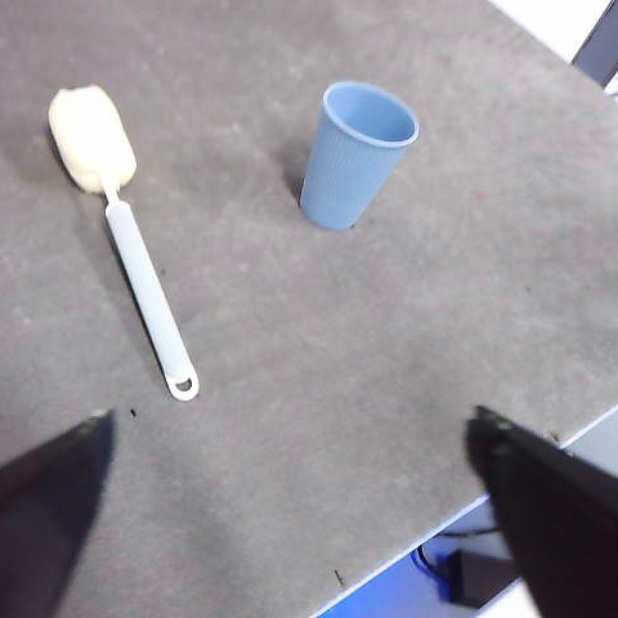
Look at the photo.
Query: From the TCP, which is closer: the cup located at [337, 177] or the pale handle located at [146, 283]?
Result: The pale handle
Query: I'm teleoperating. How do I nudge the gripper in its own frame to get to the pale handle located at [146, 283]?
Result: Left by 0.102 m / down by 0.052 m / forward by 0.268 m
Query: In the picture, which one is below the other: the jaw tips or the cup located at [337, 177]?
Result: The jaw tips
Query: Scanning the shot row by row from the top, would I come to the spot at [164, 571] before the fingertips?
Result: No
